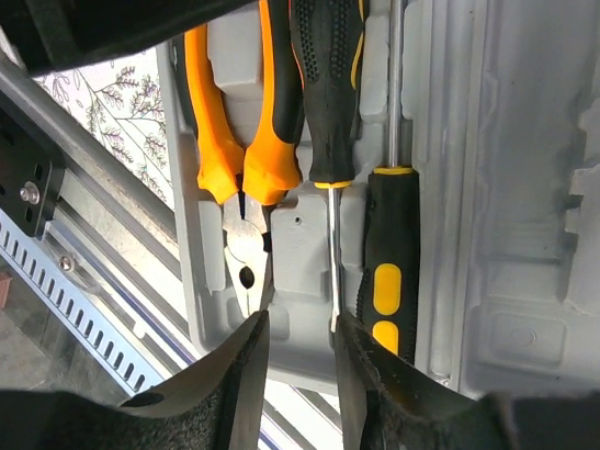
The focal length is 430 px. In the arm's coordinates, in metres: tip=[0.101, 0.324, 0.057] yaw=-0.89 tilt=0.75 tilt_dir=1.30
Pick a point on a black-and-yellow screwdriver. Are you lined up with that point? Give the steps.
Black-and-yellow screwdriver: pixel (388, 293)
Spot straight below the gripper: (344, 290)
Offset right in the image ~ 0.021 m
Offset up in the image ~ 0.006 m
Image right, in the arm's axes = (cos(yaw), sin(yaw)) = (cos(-0.89), sin(-0.89)) = (0.629, -0.777)
Image up, in the arm's axes = (-sin(yaw), cos(yaw)) = (0.777, 0.629)
Move = offset right * image right + offset up * image up = 0.021 * (0.629, -0.777) + 0.006 * (0.777, 0.629) = (0.018, -0.013) m
Target = tip + move = (0.101, 0.324) + (0.018, -0.013) = (0.119, 0.311) m
Distance to move = sqrt(0.018**2 + (-0.013)**2) = 0.022 m
Lined up (within 0.02 m)? 0.022 >= 0.02, so no
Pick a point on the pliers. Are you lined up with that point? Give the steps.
Pliers: pixel (267, 169)
Spot straight below the gripper: (344, 290)
Offset right in the image ~ -0.031 m
Offset up in the image ~ 0.049 m
Image right, in the arm's axes = (cos(yaw), sin(yaw)) = (cos(-0.89), sin(-0.89)) = (0.629, -0.777)
Image up, in the arm's axes = (-sin(yaw), cos(yaw)) = (0.777, 0.629)
Move = offset right * image right + offset up * image up = -0.031 * (0.629, -0.777) + 0.049 * (0.777, 0.629) = (0.019, 0.055) m
Target = tip + move = (0.101, 0.324) + (0.019, 0.055) = (0.120, 0.379) m
Distance to move = sqrt(0.019**2 + 0.055**2) = 0.058 m
Lined up (within 0.02 m)? 0.058 >= 0.02, so no
